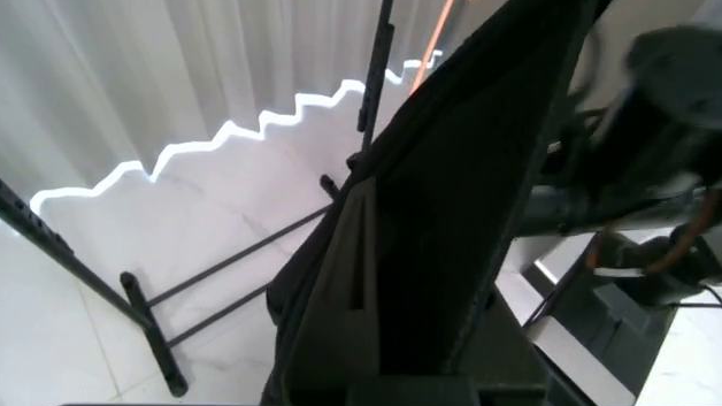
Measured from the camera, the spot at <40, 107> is 41.7 in away.
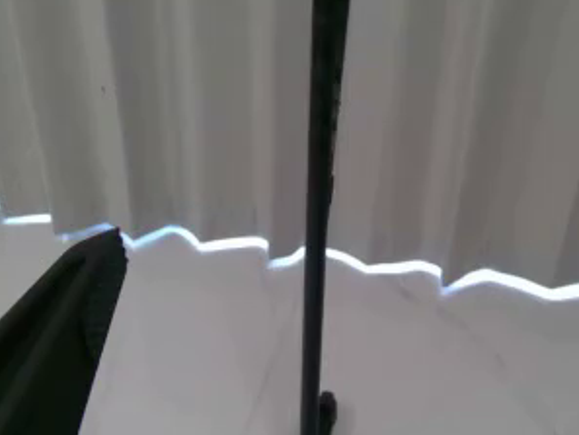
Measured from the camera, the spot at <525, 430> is 41.4 in away.
